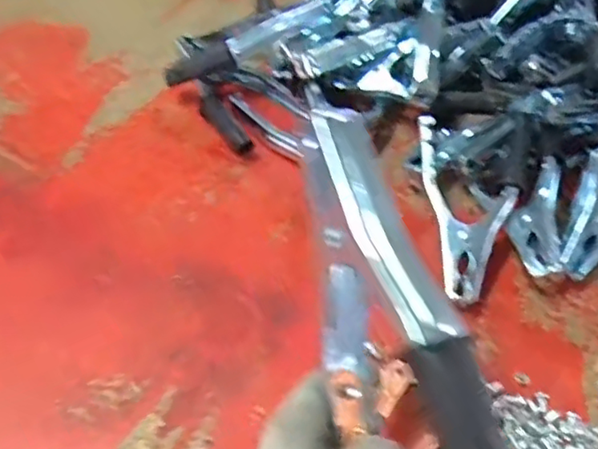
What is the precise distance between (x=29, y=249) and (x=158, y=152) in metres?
0.12

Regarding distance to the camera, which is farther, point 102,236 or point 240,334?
point 102,236

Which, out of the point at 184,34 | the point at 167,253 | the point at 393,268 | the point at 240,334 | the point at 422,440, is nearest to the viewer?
the point at 393,268

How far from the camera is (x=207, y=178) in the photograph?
18.55 inches

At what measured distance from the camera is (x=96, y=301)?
1.307ft

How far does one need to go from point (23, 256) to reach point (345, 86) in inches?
10.94

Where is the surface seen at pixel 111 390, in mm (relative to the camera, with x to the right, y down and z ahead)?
(-112, 99, 365)

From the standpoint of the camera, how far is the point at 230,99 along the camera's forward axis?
19.98 inches

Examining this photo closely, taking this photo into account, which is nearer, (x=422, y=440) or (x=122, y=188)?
(x=422, y=440)

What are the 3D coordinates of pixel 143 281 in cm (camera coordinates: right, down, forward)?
(-10.4, 3.8, 40.9)

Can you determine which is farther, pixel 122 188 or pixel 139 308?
pixel 122 188

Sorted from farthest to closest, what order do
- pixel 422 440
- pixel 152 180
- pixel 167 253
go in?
1. pixel 152 180
2. pixel 167 253
3. pixel 422 440

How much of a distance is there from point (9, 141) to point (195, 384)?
262mm

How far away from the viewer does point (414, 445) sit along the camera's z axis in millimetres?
343

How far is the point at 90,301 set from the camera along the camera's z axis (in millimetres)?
398

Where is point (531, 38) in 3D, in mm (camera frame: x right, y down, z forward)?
(189, -151, 498)

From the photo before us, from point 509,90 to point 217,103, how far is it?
242 millimetres

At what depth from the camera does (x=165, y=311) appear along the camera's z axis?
1.301ft

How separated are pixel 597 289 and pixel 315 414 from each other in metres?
0.30

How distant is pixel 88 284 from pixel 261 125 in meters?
0.18

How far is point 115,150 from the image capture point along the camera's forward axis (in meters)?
0.49

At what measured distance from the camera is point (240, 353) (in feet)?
1.23

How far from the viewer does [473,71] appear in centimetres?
52.1
